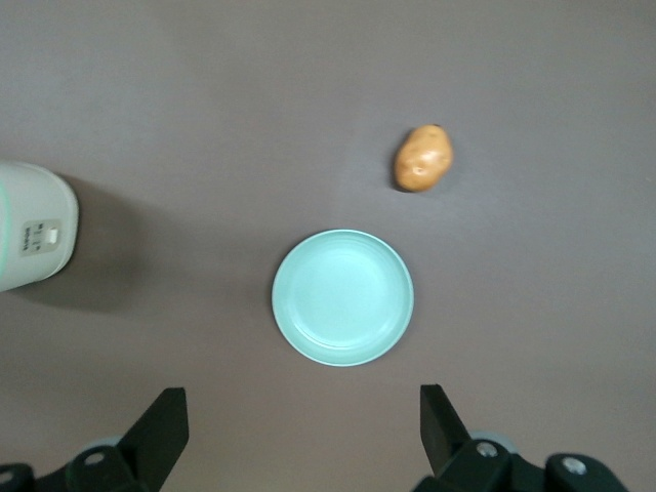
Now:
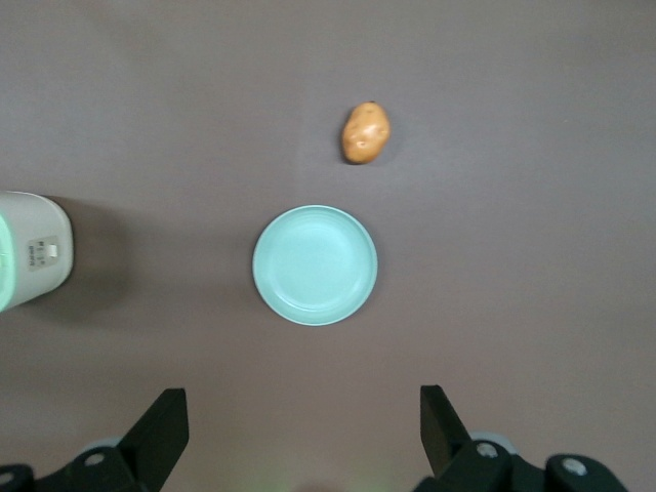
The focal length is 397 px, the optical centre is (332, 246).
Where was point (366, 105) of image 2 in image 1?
[430, 127]
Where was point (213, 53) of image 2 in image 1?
[268, 46]
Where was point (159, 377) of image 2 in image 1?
[146, 395]
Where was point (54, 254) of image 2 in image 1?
[53, 240]
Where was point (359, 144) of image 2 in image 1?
[415, 169]
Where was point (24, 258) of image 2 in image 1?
[17, 241]
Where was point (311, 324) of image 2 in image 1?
[328, 363]
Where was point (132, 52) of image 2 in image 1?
[180, 32]
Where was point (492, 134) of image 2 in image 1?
[562, 181]
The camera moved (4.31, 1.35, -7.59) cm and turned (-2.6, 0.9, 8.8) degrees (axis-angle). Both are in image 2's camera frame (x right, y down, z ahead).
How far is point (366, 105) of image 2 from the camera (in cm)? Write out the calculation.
Match in image 1: (430, 127)
Lens distortion: small
Corrected for the turn = (430, 127) rotated by (2.6, -0.9, -8.8) degrees = (404, 94)
Disparity in x = 404 - 366 = 38 px
Pixels from centre = 404 - 332 = 72 px
Depth = (focal length × move right - pixels from centre × move ahead) / disparity = (397 × 4.31 - 72 × (-7.59)) / 38 = (1711.07 - (-546.48)) / 38 = 2257.55 / 38 = 59.4 cm
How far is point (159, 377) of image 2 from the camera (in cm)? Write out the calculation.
Match in image 1: (146, 395)
Lens distortion: small
Corrected for the turn = (146, 395) rotated by (2.6, -0.9, -8.8) degrees = (165, 402)
Disparity in y = 402 - 377 = 25 px
Pixels from centre = 402 - 246 = 156 px
Depth = (focal length × move down - pixels from centre × move ahead) / disparity = (397 × 1.35 - 156 × (-7.59)) / 25 = (535.95 - (-1184.04)) / 25 = 1719.99 / 25 = 68.8 cm
